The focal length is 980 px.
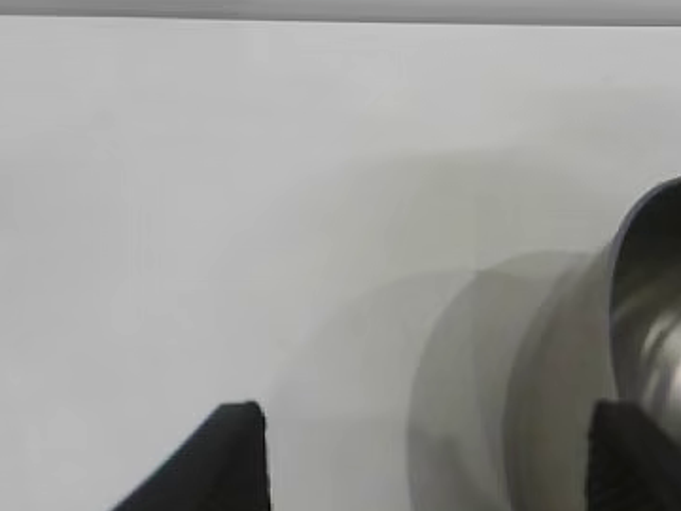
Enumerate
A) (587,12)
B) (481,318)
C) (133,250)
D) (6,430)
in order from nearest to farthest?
1. (6,430)
2. (133,250)
3. (481,318)
4. (587,12)

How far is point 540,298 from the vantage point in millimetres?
431

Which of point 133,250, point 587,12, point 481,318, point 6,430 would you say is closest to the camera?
point 6,430

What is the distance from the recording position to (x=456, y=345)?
402 mm

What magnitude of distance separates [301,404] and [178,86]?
0.460ft

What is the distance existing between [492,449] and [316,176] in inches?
5.26

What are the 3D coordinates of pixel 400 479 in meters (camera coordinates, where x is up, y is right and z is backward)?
(-0.083, 0.022, -0.363)

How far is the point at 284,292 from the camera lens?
38.0 cm

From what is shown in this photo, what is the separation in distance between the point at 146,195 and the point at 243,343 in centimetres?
6.7

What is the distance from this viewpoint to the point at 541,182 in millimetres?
465

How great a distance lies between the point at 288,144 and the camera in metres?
0.41

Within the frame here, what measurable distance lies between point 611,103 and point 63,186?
0.952 feet

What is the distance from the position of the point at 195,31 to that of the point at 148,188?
84 mm

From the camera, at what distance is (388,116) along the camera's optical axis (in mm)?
446

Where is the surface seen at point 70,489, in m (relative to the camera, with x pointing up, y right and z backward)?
(-0.073, -0.083, -0.315)

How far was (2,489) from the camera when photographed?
30.6cm

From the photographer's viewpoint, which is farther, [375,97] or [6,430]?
[375,97]

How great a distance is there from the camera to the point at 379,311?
1.293 feet

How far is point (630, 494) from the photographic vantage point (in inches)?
3.92

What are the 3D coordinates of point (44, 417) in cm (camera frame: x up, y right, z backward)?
(-5.1, -9.3, -32.1)

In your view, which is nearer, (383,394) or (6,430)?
(6,430)

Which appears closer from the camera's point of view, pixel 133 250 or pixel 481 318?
pixel 133 250

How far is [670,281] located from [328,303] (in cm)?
14.4
